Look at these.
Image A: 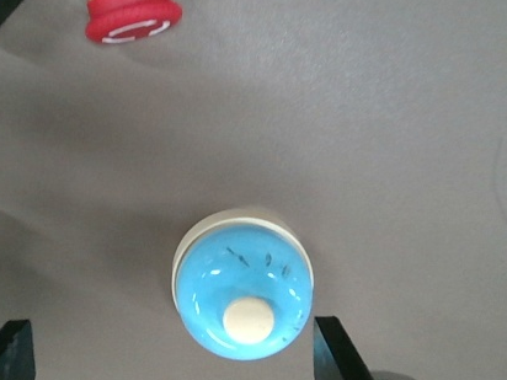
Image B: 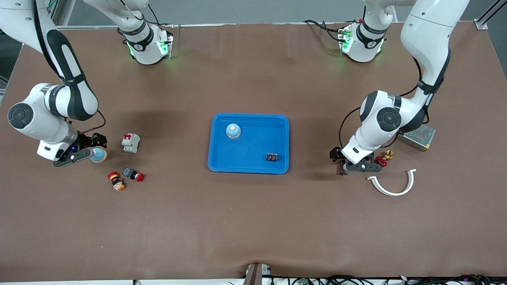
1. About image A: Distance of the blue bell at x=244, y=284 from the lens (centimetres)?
roughly 18.6 cm
